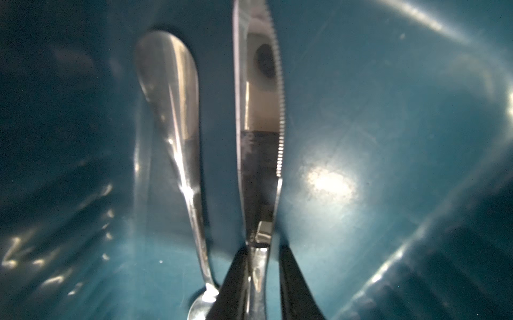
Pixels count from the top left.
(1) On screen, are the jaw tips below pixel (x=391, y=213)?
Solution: Yes.
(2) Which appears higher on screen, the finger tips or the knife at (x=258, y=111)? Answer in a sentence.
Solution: The knife at (x=258, y=111) is higher in the picture.
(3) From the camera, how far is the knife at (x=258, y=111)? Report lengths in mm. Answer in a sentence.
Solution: The knife at (x=258, y=111) is at a depth of 61 millimeters.
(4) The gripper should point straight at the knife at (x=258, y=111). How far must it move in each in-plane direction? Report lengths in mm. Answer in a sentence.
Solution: For a straight-on approach to the knife at (x=258, y=111), shift the end effector 1 millimeter to the right and 73 millimeters up.
